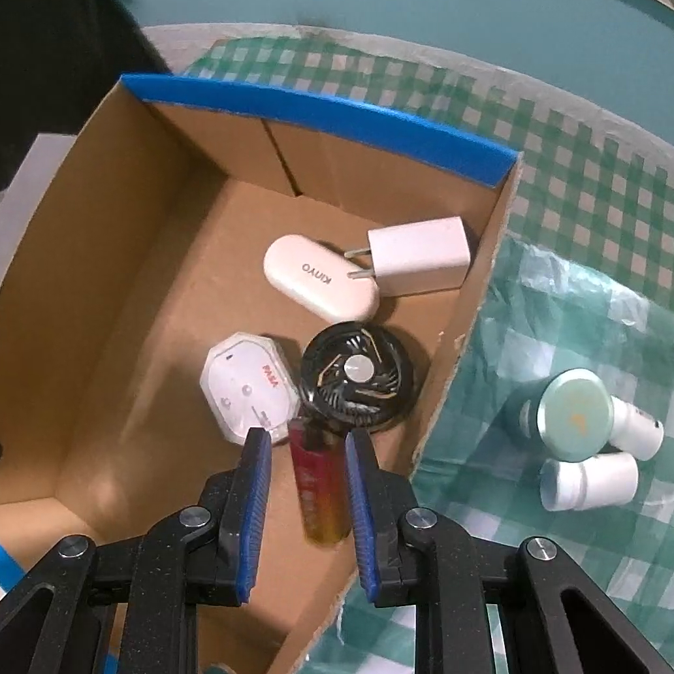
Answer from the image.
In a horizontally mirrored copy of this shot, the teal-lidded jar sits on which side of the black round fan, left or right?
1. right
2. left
2

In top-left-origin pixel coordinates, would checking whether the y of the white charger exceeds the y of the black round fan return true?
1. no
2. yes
1

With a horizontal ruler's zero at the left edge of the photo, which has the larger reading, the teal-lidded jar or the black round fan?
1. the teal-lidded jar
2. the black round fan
1

